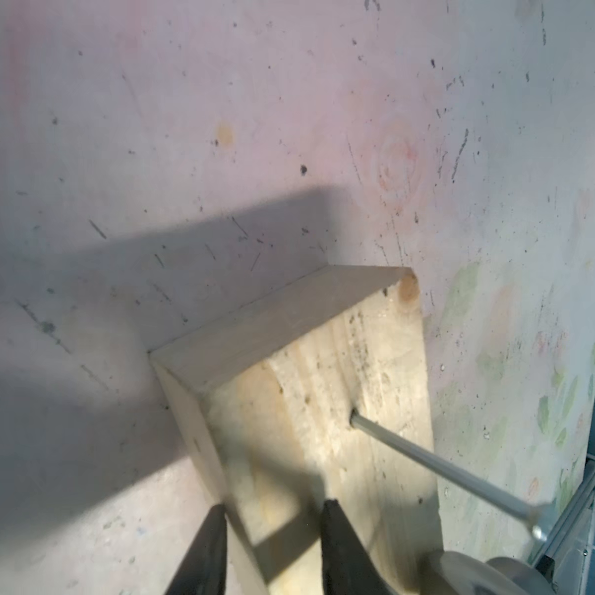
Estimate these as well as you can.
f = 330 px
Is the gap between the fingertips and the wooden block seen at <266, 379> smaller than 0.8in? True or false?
False.
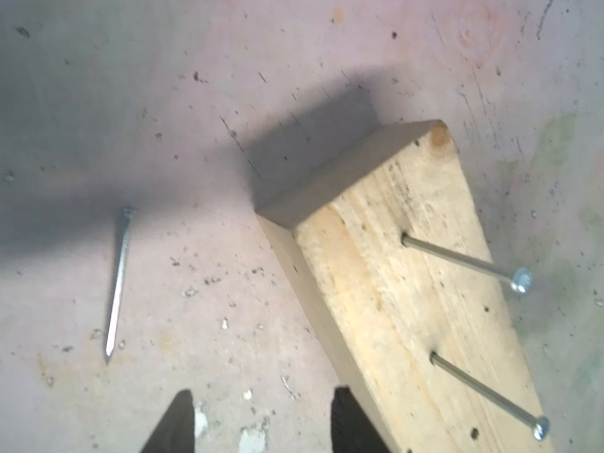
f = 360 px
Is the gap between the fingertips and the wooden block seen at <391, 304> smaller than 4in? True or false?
True.
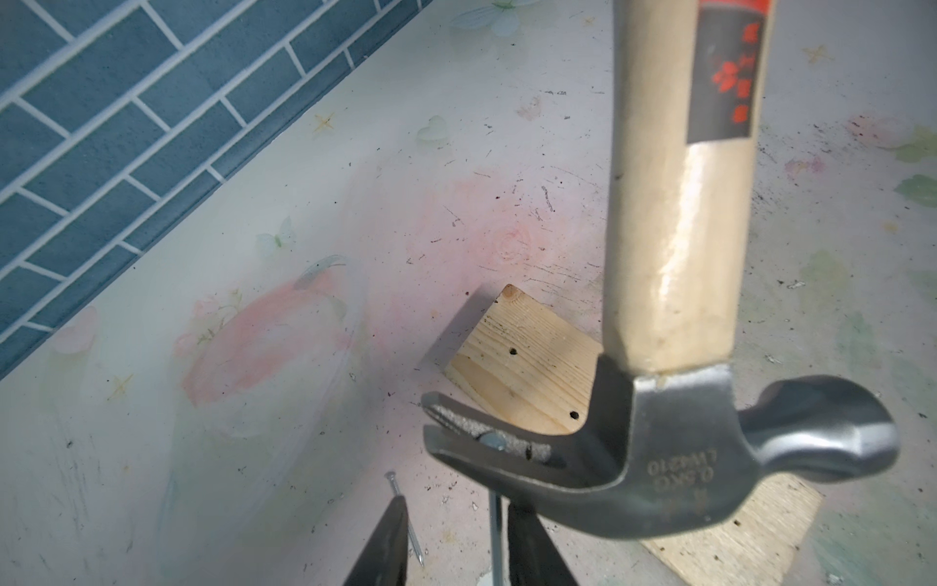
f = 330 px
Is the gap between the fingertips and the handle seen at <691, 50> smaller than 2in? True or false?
False.
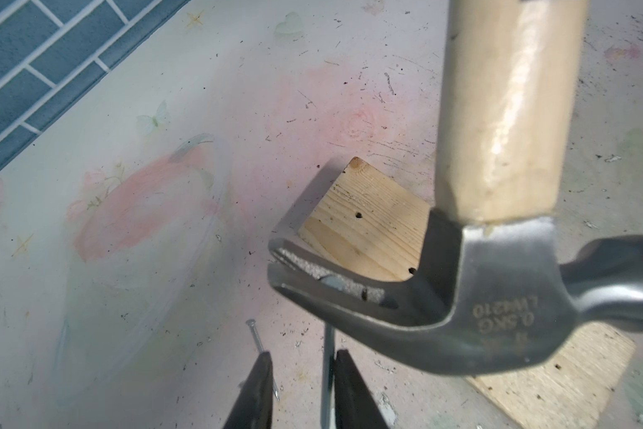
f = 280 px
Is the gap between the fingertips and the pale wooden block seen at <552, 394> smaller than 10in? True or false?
True.
